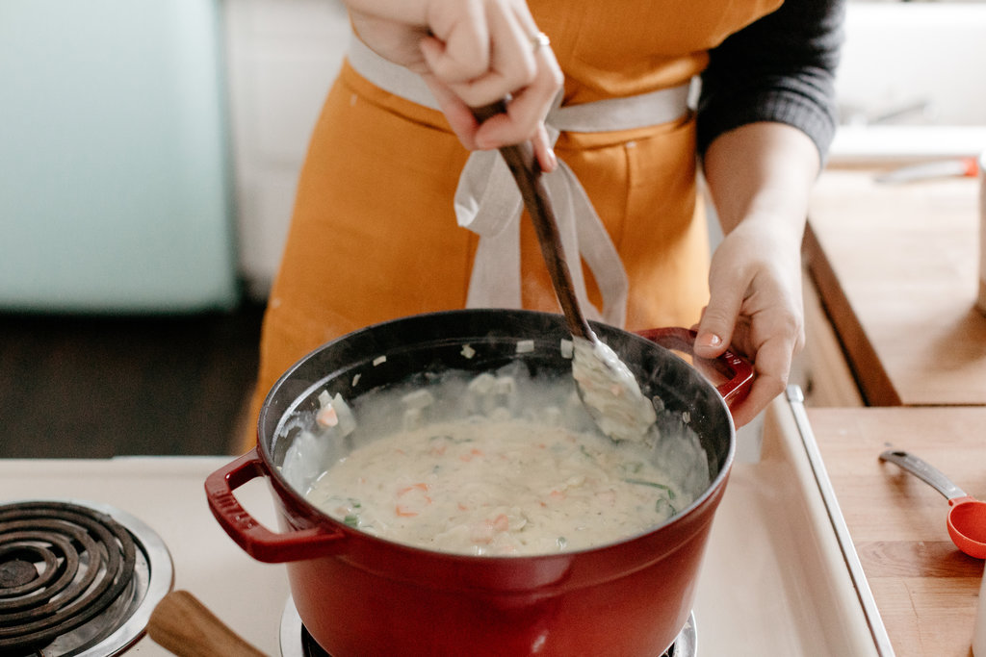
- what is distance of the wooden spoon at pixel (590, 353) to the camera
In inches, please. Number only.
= 28.5
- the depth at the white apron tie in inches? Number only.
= 35.2
